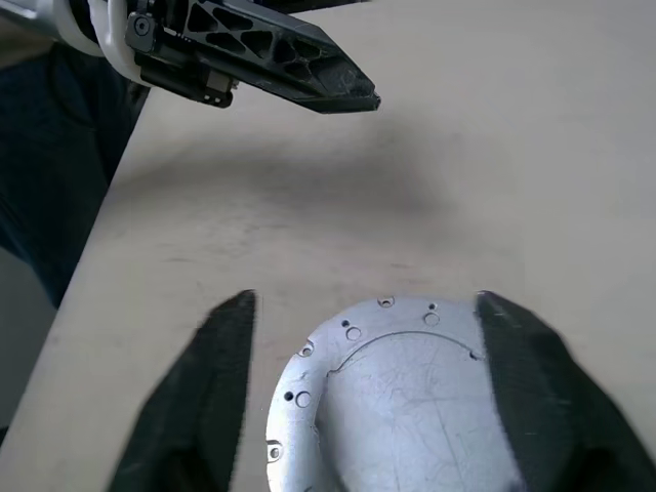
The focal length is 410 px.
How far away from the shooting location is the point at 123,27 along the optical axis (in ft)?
0.52

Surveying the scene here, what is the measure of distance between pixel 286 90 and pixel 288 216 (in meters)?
0.09

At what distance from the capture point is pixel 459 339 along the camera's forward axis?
0.12 m

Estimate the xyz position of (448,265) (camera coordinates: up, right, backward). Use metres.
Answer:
(-0.011, 0.063, -0.200)

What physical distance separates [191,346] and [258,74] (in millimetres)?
116

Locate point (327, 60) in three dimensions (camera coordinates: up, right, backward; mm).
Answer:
(69, 2, -150)

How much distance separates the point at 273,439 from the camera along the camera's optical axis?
115 mm

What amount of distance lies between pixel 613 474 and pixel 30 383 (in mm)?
231

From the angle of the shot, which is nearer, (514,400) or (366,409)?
(514,400)

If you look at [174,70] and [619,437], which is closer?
[619,437]

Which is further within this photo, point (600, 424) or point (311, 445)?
point (311, 445)

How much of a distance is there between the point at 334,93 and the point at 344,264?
0.09m

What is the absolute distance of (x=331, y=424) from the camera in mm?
113

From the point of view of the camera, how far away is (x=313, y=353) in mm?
128

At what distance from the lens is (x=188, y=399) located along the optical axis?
0.218 feet

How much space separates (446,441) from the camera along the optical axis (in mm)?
104

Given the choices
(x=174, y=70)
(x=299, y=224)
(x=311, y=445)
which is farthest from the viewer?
(x=299, y=224)

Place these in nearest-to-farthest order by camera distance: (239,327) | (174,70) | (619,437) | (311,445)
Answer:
(619,437) < (239,327) < (311,445) < (174,70)

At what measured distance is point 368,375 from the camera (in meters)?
0.12

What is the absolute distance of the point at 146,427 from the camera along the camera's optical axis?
6.4cm

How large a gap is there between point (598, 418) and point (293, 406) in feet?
0.26

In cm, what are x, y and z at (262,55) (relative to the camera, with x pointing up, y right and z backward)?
(7.1, -2.2, -15.1)

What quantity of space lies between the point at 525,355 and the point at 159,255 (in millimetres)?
206
